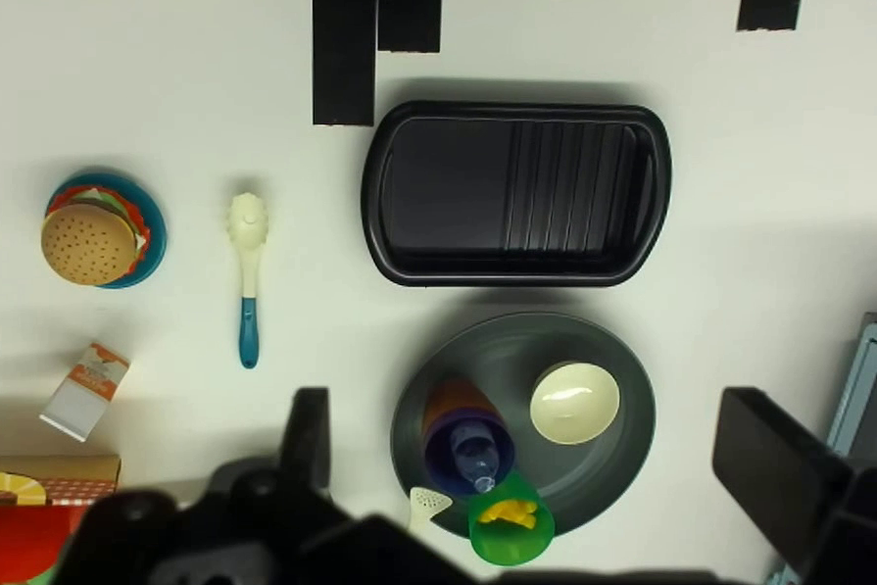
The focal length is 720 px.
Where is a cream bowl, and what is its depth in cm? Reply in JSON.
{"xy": [573, 404], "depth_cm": 65.7}
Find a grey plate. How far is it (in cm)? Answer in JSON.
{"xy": [598, 474], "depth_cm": 71.6}
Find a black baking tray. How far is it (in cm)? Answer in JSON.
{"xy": [442, 184], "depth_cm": 60.7}
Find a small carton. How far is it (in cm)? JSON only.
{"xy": [87, 391], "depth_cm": 58.0}
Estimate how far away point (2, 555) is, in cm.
58.6
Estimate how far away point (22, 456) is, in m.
0.69
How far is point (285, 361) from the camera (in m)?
0.67
